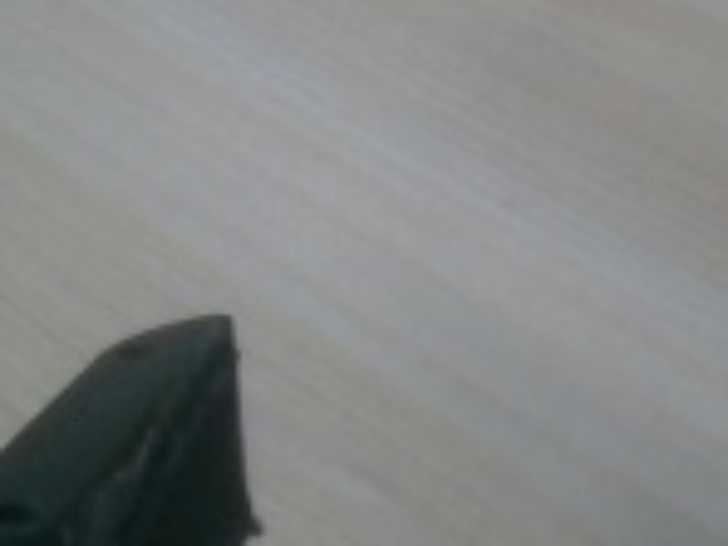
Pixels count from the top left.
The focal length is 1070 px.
How much distance separates the camera from point <705, 233>? Answer: Roughly 158 mm.
What's the camera depth reading for point <46, 518>? Answer: Roughly 66 mm.
Estimate how far from the lens point <386, 258> is. Answer: Roughly 166 mm.
Roughly how far is point <46, 518> from point <686, 312> in the actual scene? Answer: Roughly 109 mm.
Along the camera's viewing axis, how much farther is point <317, 56> than point <686, 312>? Answer: Roughly 34 mm.
